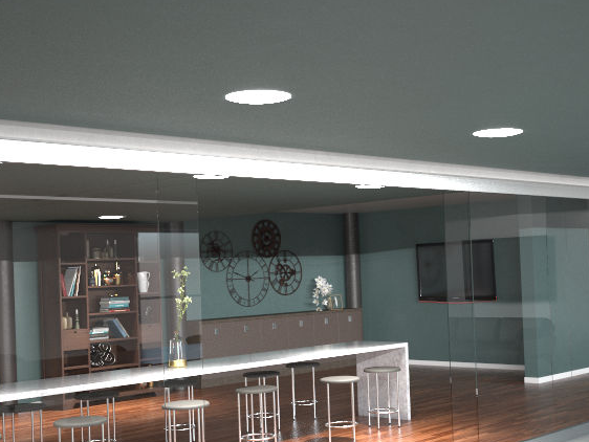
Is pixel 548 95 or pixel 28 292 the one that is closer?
pixel 548 95

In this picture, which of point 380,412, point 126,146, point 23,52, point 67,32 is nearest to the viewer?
point 67,32

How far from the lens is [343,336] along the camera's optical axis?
1316cm

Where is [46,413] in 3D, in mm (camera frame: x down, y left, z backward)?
(825, 1057, -4041)

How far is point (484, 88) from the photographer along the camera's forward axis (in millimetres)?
3462

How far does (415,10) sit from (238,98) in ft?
3.95

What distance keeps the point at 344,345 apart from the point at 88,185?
449 centimetres

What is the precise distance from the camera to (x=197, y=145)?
4583mm

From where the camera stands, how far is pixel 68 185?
4194mm

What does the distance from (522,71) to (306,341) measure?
9.74 m

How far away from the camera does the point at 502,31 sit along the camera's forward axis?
104 inches

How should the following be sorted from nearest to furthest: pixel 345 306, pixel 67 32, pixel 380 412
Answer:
pixel 67 32 < pixel 380 412 < pixel 345 306

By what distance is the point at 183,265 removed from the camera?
4.60 metres

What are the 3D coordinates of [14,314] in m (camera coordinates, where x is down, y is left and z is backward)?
(0.39, 1.17, -3.97)

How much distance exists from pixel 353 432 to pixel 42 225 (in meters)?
3.90

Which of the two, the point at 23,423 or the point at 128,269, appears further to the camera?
the point at 128,269

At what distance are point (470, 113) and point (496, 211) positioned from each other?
8.46 feet

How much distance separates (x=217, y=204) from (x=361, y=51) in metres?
6.03

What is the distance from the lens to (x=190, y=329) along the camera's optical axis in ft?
15.1

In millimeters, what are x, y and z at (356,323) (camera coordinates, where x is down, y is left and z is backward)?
(1478, -903, -13372)

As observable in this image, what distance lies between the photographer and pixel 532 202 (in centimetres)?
682

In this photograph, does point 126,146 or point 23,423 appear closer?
point 23,423

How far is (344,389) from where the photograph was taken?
1069cm
